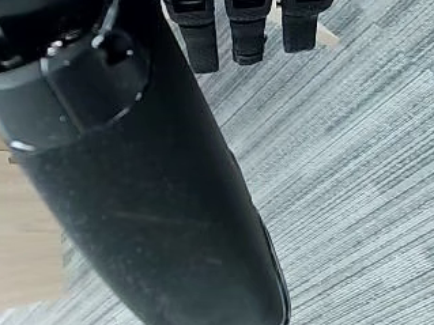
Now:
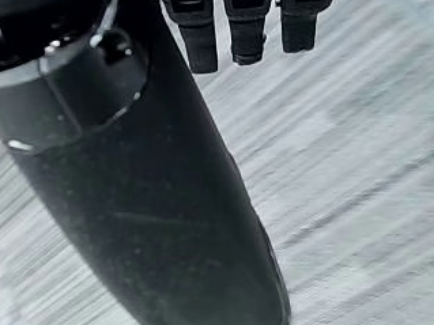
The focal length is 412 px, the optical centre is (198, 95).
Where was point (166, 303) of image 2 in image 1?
on the gripper
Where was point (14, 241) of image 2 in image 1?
[130, 318]
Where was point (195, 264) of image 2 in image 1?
on the gripper
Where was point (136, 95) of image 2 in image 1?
on the gripper
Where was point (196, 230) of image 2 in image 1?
on the gripper
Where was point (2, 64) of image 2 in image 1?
on the gripper
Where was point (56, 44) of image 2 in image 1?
on the gripper
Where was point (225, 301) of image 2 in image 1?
on the gripper
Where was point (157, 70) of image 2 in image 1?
on the gripper
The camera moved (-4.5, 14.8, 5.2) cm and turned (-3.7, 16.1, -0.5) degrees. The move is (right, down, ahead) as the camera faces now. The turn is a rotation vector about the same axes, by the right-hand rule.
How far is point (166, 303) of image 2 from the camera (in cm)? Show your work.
Same point in image 1: it moves with the camera, so can't triangulate
Estimated depth ≈ 7.6 cm
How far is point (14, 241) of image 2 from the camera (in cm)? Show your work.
Same point in image 1: (130, 318)
Lens distortion: small
Without the rotation = (130, 318) rotated by (3.7, -16.1, 0.5) degrees = (4, 302)
Disparity in y = 302 − 241 = 61 px
Pixels from centre = 302 − 95 = 207 px
Depth = (focal length × move down − pixels from centre × move ahead) ÷ disparity = (412 × 14.8 − 207 × 5.2) ÷ 61 = (6097.6 − 1076.4) ÷ 61 = 5021.2 ÷ 61 = 82.3 cm
